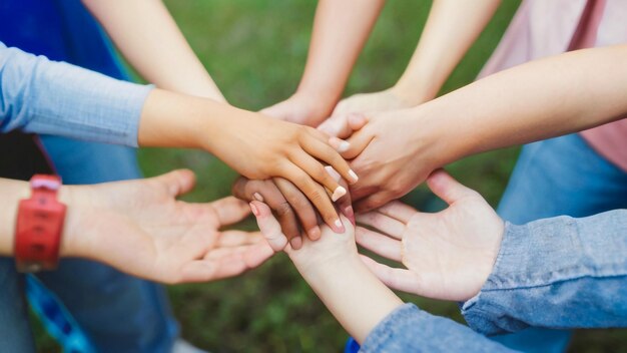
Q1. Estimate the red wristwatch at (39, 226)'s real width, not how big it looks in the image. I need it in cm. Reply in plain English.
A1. About 3 cm across.

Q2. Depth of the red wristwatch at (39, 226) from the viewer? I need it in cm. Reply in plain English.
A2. Estimated at 60 cm.

